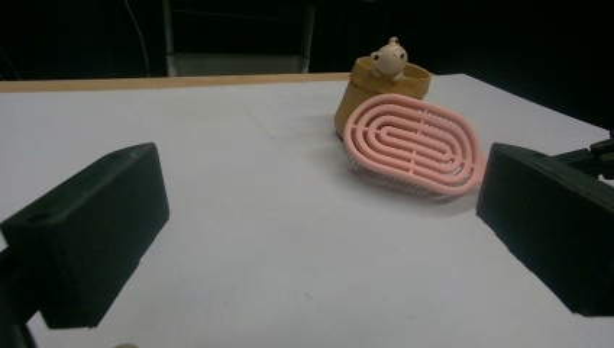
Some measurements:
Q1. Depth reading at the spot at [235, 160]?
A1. About 273 mm

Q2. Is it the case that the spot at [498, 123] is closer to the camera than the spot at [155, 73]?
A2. Yes

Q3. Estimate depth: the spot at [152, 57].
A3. About 1489 mm

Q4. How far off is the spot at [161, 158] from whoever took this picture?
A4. About 257 mm

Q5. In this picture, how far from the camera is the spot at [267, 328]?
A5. About 153 mm

